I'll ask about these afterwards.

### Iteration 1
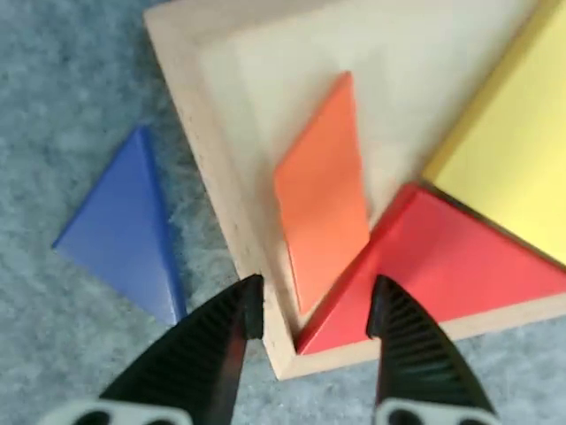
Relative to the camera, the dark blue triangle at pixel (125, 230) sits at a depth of 0.120 m.
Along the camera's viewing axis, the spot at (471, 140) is 0.112 m out.
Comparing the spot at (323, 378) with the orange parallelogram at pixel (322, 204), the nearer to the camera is the orange parallelogram at pixel (322, 204).
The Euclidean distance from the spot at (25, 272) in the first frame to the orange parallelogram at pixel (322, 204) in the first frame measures 0.100 m.

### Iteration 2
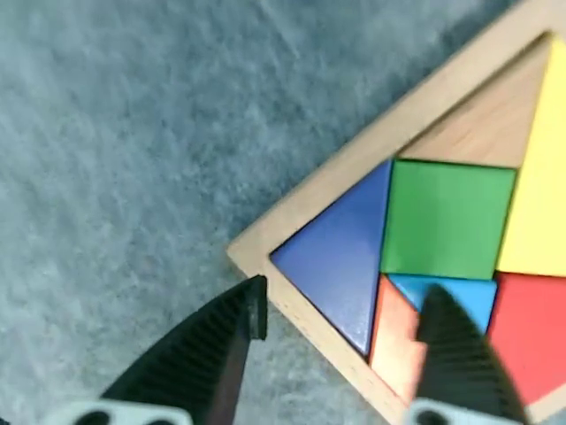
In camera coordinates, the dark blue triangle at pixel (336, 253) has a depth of 0.125 m.
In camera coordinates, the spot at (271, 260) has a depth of 0.127 m.
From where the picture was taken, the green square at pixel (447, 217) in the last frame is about 0.120 m away.
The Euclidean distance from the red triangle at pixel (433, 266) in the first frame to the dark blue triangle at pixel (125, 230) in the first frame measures 0.096 m.
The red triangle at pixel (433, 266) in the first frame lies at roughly 0.126 m from the camera.
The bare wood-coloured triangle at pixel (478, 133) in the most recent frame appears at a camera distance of 0.114 m.
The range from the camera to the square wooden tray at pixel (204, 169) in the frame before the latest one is 0.113 m.
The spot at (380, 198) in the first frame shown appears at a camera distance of 0.125 m.
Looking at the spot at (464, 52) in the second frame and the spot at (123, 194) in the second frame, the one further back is the spot at (123, 194) in the second frame.
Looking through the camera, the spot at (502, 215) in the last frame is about 0.119 m away.
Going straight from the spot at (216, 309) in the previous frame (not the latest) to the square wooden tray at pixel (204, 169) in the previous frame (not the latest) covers 0.039 m.
